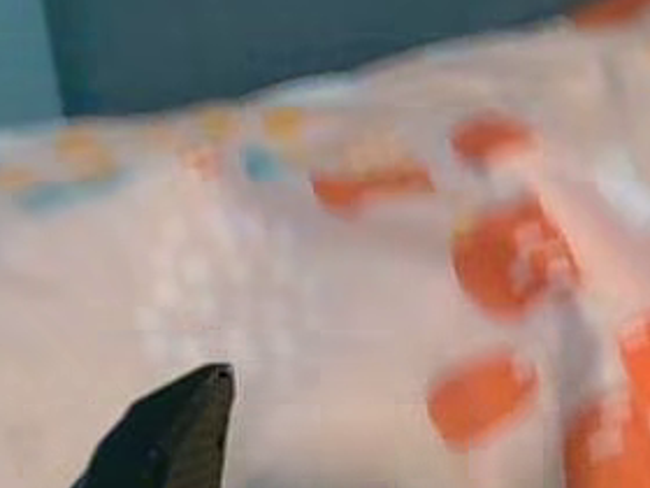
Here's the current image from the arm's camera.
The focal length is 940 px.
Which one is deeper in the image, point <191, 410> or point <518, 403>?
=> point <518, 403>
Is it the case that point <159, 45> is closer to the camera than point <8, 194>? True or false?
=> false
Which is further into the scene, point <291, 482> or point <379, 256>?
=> point <379, 256>
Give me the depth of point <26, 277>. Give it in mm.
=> 269
